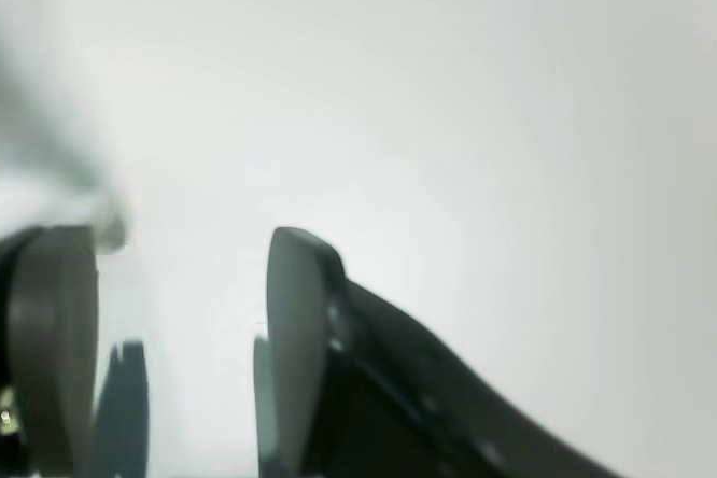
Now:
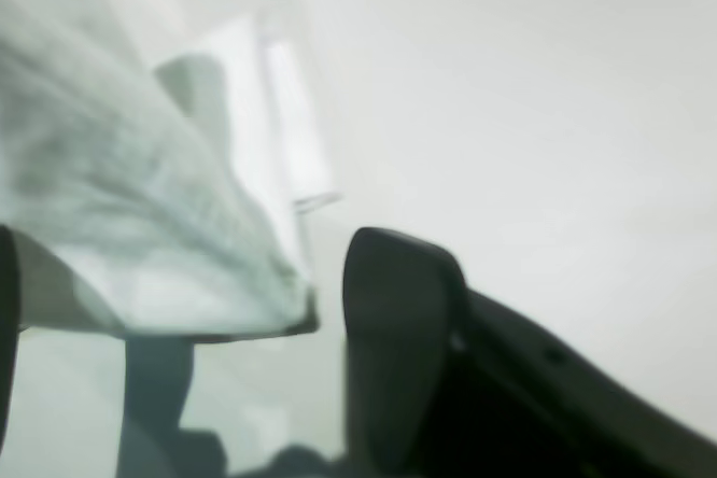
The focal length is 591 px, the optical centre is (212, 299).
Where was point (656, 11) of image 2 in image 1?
[262, 69]
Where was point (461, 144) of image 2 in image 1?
[152, 153]
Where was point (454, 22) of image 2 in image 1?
[142, 72]
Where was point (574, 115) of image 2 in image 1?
[221, 132]
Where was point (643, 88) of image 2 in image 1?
[259, 115]
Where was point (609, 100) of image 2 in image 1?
[241, 122]
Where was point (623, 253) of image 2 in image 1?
[259, 220]
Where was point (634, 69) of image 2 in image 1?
[253, 103]
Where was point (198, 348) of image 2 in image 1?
out of view
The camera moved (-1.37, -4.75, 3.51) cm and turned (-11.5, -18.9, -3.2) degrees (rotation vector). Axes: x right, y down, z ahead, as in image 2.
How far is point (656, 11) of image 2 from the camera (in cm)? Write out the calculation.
In image 1: (262, 69)
Lens distortion: small
With the camera's turn undone = (262, 69) rotated by (11.5, 18.9, 3.2) degrees = (511, -105)
Disparity in x = 511 - 656 = -145 px
Pixels from centre = 511 - 212 = 299 px
Depth = (focal length * move right - pixels from centre * move ahead) / disparity = (591 * (-1.37) - 299 * 3.51) / (-145) = (-809.67 - 1049.49) / (-145) = -1859.16 / (-145) = 12.8 cm
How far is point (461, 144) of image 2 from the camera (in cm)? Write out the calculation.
In image 1: (152, 153)
Lens distortion: small
With the camera's turn undone = (152, 153) rotated by (11.5, 18.9, 3.2) degrees = (366, 14)
Disparity in y = 14 - 144 = -130 px
Pixels from centre = 14 - 299 = -285 px
Depth = (focal length * move down - pixels from centre * move ahead) / disparity = (591 * (-4.75) - (-285) * 3.51) / (-130) = (-2807.25 - (-1000.35)) / (-130) = -1806.9 / (-130) = 13.9 cm
